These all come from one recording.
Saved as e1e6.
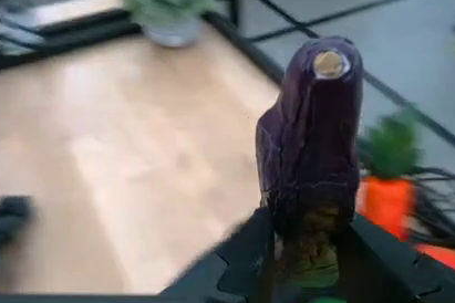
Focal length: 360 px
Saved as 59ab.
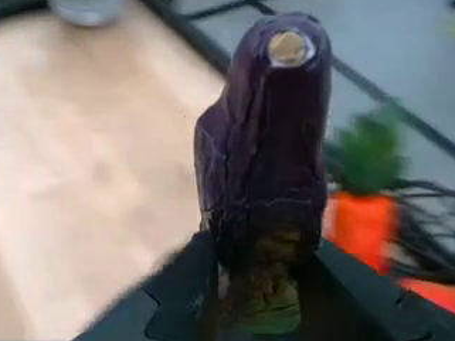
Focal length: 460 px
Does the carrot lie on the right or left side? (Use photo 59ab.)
Right
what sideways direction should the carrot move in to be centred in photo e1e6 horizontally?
Left
